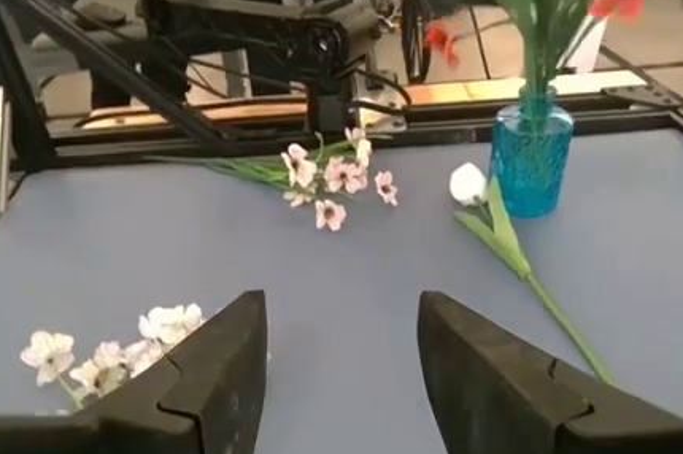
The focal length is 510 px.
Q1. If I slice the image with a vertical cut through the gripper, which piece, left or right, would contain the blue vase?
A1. right

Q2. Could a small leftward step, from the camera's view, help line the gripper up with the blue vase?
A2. no

